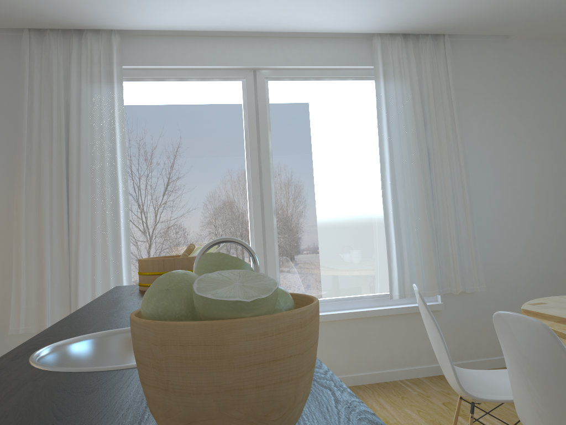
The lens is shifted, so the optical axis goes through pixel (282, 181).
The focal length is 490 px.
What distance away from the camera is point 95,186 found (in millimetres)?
3402

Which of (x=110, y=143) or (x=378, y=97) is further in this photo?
(x=378, y=97)

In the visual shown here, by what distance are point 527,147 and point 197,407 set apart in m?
4.31

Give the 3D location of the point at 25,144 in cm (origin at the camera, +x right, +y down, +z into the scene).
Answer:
(-177, -25, 337)

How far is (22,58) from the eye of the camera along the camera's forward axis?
344cm

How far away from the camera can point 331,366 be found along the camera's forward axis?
365 cm

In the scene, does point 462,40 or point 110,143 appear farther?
point 462,40

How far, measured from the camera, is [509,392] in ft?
6.66

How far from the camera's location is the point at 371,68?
4.03m

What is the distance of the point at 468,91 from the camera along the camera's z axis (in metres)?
4.11

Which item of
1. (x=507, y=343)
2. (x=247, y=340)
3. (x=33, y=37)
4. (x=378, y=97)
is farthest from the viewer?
(x=378, y=97)

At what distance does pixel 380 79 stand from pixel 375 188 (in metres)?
0.87

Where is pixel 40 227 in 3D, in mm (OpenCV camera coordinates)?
(-1651, 313, 3324)

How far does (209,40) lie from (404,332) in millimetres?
2705

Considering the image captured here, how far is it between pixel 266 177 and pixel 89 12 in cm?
168

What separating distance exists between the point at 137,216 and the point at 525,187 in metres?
3.15

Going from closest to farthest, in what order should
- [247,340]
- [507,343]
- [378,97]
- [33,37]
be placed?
[247,340], [507,343], [33,37], [378,97]

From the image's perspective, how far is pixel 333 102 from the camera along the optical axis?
157 inches

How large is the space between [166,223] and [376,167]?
1.71 meters

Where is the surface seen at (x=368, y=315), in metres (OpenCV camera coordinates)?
(0.65, 1.01, 3.69)

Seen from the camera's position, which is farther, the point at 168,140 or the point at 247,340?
the point at 168,140

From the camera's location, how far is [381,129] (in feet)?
12.8

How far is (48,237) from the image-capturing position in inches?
131
